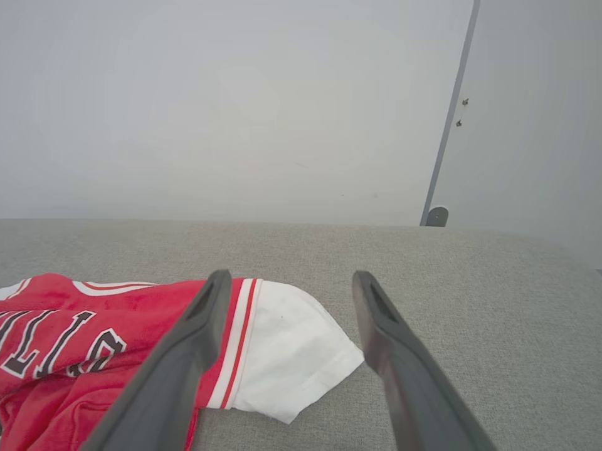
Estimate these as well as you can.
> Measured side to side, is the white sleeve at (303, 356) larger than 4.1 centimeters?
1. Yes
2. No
1
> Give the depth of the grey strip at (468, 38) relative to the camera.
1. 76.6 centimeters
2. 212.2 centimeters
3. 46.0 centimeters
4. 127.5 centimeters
3
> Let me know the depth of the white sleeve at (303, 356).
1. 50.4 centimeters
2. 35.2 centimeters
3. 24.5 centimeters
3
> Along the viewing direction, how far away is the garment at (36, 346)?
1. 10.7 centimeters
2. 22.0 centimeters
2
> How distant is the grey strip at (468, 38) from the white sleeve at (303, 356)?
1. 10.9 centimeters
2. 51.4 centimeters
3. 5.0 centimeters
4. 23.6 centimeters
2
